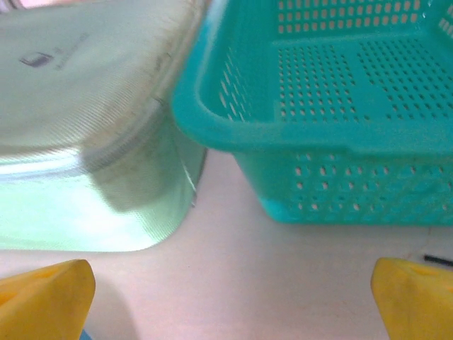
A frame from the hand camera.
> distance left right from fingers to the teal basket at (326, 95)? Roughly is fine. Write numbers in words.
Four inches right
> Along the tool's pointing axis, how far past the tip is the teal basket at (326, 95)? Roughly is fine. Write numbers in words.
Eight inches
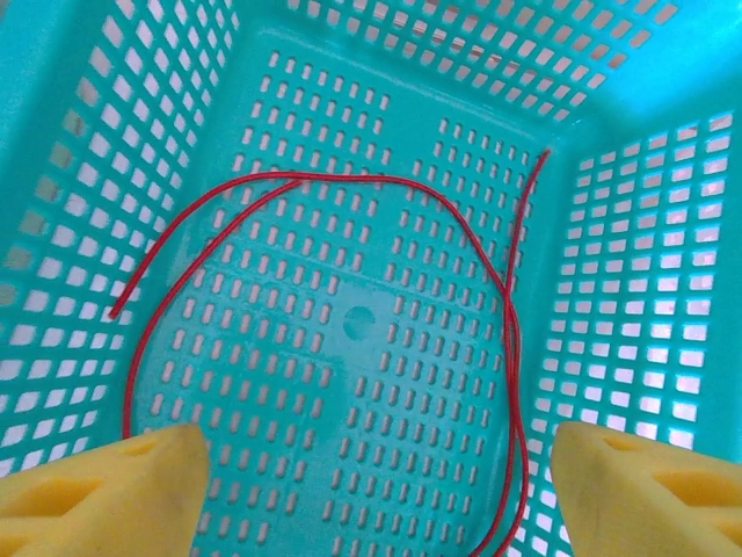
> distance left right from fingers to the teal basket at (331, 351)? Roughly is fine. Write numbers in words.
One inch left
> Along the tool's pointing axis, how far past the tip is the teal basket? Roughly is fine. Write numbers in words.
Five inches
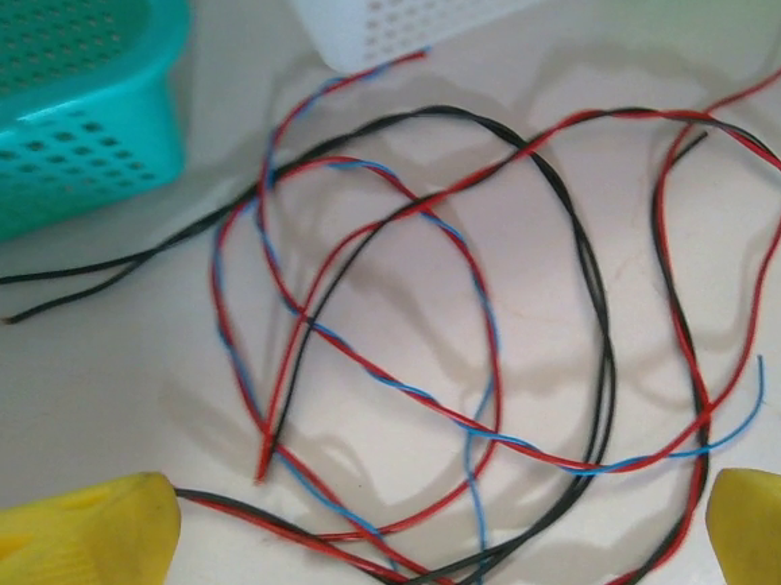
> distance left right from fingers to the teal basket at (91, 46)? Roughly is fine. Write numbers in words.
Eight inches left
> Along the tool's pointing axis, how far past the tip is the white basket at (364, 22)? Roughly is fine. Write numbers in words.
Eight inches
